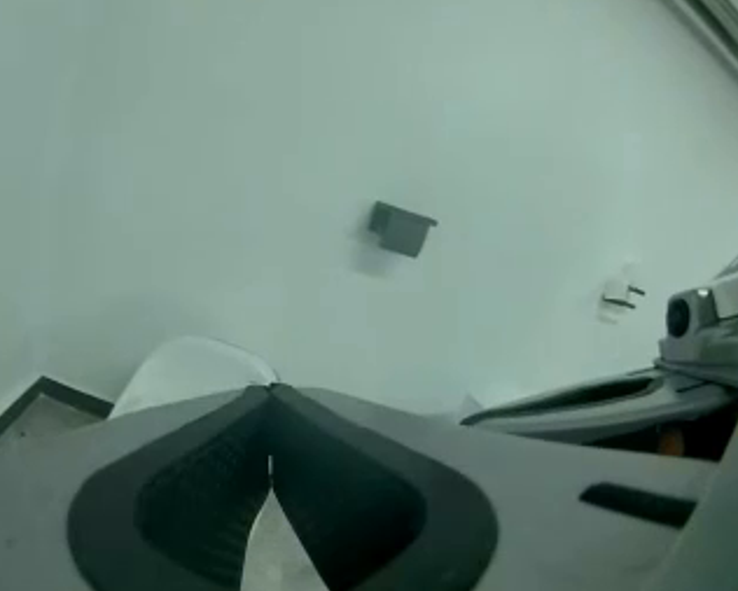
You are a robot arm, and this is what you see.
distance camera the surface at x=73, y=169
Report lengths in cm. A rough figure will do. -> approximately 79 cm
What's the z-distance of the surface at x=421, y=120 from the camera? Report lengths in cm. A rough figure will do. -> approximately 106 cm
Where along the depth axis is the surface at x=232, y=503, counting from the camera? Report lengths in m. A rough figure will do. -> approximately 0.09 m
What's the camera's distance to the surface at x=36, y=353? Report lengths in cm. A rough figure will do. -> approximately 94 cm
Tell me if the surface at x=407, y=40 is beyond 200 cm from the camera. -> no
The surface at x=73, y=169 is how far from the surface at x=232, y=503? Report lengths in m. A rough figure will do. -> approximately 1.20 m
